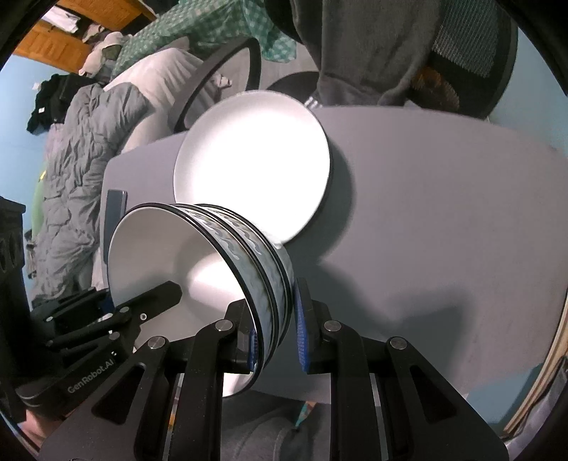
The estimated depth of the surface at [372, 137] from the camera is 213 millimeters.
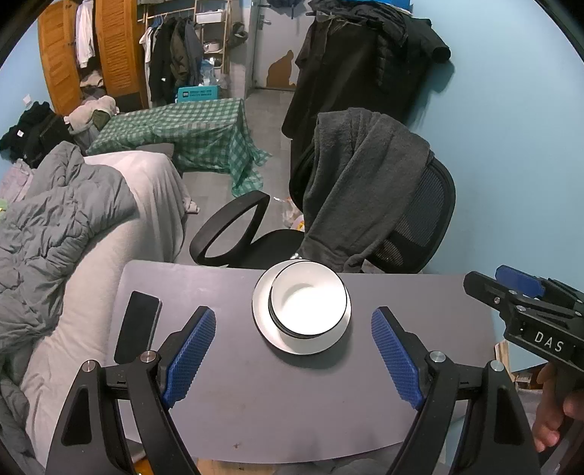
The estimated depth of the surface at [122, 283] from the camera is 390 millimeters.
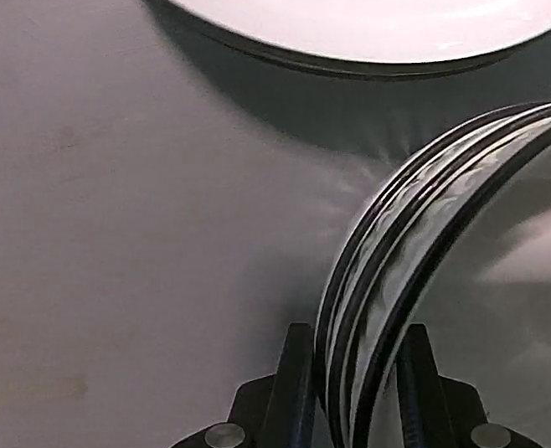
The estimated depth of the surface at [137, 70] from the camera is 154 millimeters.
